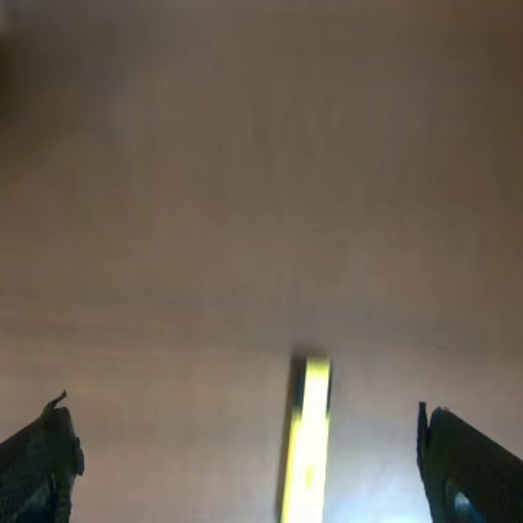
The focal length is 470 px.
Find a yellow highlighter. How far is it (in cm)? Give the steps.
Location: (308, 422)
Edges: (288, 438), (328, 441)
Size in pixels = sqrt((328 - 288)^2 + (441 - 438)^2) = 40 px
Real size: about 2.5 cm
Depth = focal length * real size / size in pixels = 470 * 2.5 / 40 = 29.4 cm
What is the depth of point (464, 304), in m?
0.337
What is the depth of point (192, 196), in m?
0.328
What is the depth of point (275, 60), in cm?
34.4
